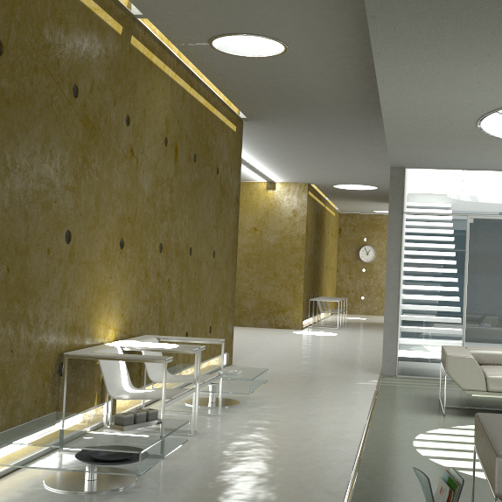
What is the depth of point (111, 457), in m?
4.348
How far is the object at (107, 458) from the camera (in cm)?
436.1
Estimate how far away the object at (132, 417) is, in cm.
471.8
